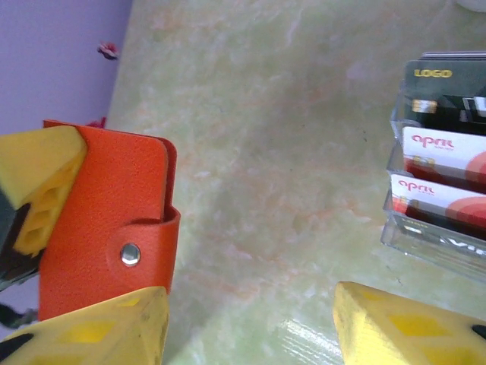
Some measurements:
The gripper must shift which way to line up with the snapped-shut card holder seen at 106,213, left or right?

left

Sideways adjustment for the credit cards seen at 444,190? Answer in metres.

right by 0.112

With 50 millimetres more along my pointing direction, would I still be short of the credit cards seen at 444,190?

Yes

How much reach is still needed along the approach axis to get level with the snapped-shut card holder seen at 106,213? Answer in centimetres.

5.0

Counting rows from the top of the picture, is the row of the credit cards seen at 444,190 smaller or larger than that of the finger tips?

Smaller

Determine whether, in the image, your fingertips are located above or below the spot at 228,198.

Below

